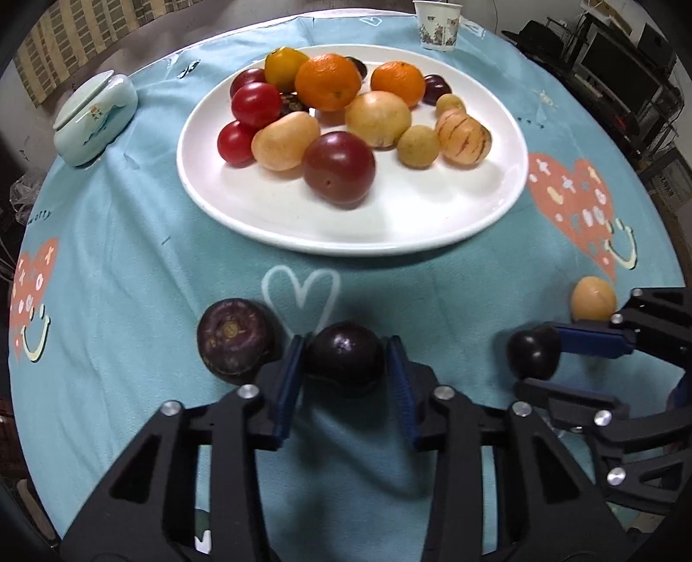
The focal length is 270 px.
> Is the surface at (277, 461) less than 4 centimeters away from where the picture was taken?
No.
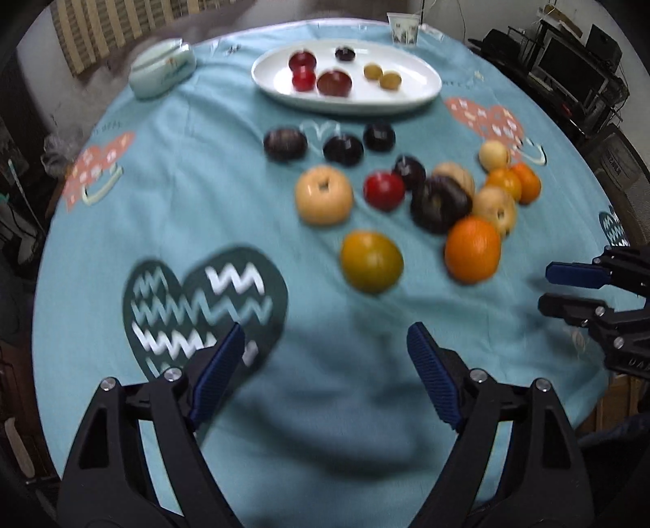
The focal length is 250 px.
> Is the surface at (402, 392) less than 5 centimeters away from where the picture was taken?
No.
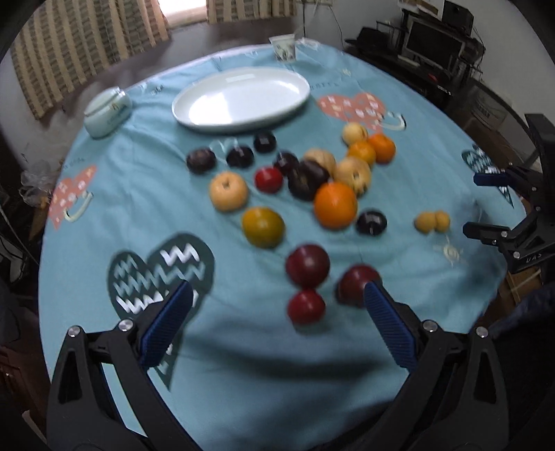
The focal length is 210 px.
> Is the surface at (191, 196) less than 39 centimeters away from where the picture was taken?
Yes.
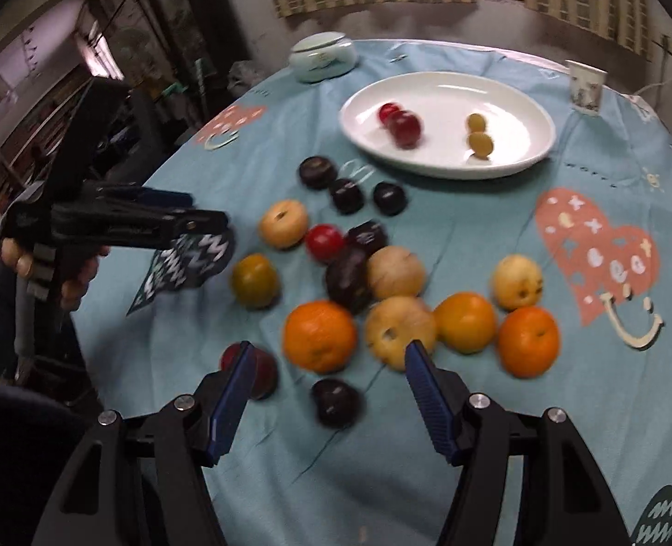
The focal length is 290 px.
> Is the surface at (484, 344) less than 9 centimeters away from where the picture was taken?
No.
